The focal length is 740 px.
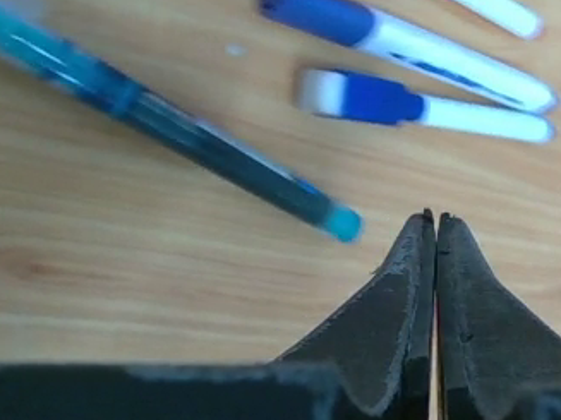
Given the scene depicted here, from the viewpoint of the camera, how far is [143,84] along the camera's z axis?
16.9 centimetres

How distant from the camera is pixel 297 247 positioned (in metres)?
0.209

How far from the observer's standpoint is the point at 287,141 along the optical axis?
200mm

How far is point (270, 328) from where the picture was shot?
207mm

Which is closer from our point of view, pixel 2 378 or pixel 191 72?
pixel 2 378

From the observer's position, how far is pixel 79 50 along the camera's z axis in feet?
0.521

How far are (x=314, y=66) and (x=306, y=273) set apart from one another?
0.188 feet

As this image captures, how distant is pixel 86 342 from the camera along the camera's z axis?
179 mm

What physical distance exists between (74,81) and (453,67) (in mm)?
111

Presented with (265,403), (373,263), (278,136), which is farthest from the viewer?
(373,263)

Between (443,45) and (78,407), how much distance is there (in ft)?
0.638

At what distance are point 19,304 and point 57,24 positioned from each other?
2.29 inches

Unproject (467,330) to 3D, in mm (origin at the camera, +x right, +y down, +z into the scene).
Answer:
(22, 15, 88)

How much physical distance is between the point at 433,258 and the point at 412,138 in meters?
0.115

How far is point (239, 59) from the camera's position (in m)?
0.188

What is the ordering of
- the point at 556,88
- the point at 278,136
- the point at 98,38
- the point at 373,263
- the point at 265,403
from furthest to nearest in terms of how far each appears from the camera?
the point at 556,88 > the point at 373,263 > the point at 278,136 > the point at 98,38 > the point at 265,403

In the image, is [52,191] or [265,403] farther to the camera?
[52,191]

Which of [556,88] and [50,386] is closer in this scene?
[50,386]

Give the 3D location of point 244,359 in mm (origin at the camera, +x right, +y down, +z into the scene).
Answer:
(-8, 38, 203)

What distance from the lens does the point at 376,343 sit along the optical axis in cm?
8.6

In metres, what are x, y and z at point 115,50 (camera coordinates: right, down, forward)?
(-0.035, -0.035, 0.170)

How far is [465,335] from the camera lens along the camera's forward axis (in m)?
0.087
